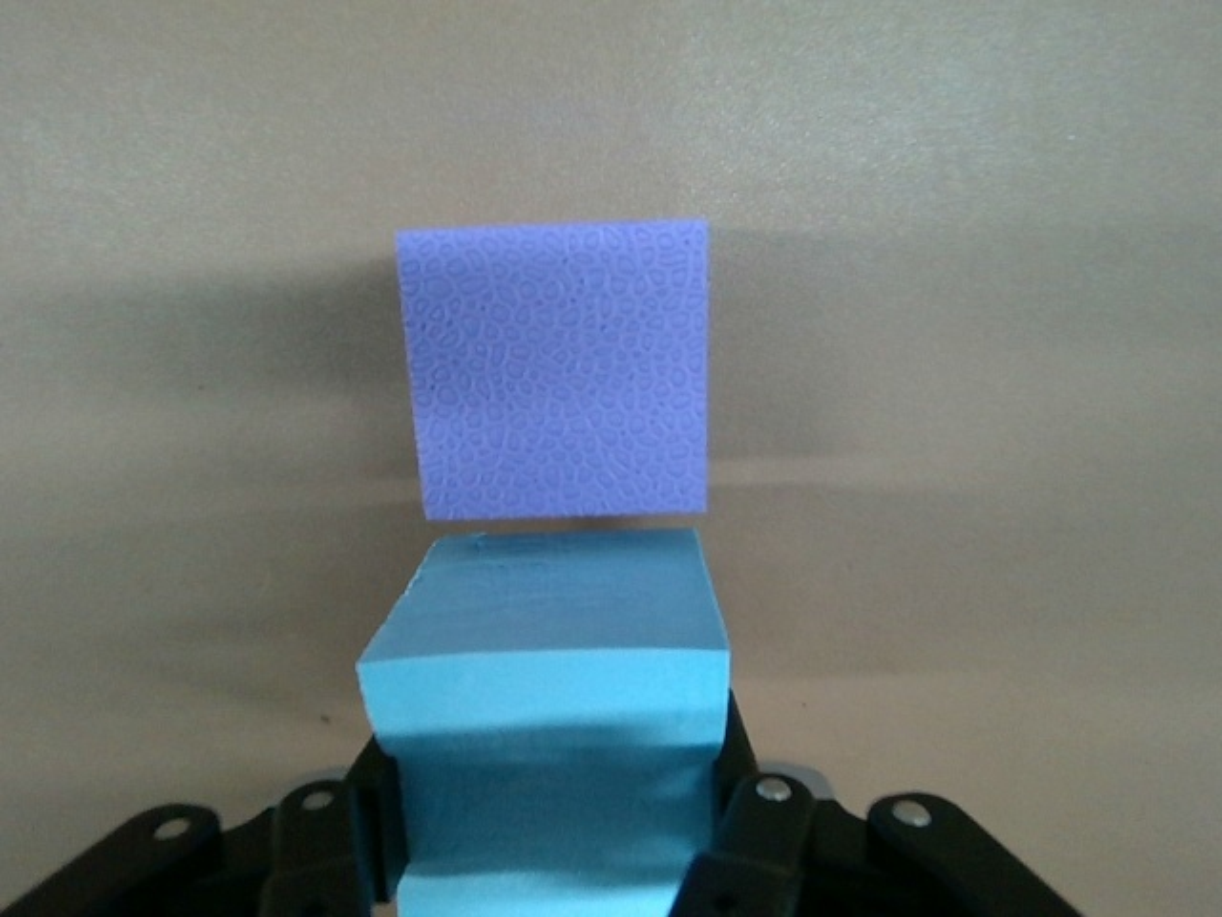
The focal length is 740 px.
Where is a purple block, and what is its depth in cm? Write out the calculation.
Location: (556, 369)
Edges: (409, 376), (707, 366)
Size in pixels = √((707 − 409)² + (376 − 366)²) = 298 px
Actual size ≈ 5.9 cm
Distance from the camera = focal length × actual size ÷ size in pixels = 740 × 5.9 ÷ 298 = 14.7 cm
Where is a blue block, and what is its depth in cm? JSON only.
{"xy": [550, 717], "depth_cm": 12.4}
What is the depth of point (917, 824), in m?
0.10
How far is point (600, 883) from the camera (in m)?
0.13
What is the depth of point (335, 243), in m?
0.20
